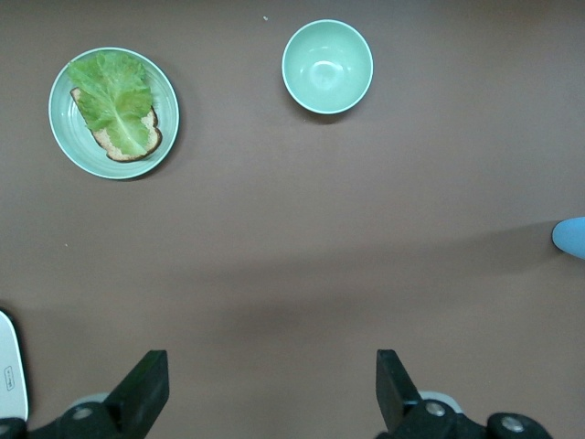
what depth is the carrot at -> not in frame
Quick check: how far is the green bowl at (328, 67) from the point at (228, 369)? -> 21.2 in
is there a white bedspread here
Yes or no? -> no
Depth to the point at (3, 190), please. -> 22.8 in
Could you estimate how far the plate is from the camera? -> 21.9 in
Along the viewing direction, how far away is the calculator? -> no calculator in this image
